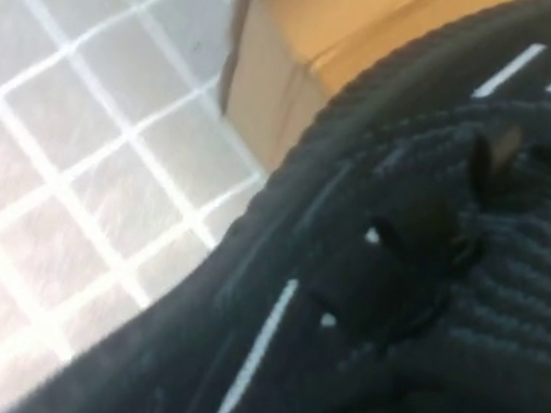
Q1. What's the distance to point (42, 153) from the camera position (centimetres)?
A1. Its depth is about 40.5 cm.

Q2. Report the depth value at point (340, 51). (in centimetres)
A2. Close to 43.6 cm.

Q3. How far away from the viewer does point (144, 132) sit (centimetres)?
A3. It's 41.4 cm away.

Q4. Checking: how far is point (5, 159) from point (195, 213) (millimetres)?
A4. 86 mm or so.

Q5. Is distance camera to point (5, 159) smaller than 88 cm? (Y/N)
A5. Y

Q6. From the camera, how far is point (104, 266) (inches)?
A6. The depth is 15.6 in.

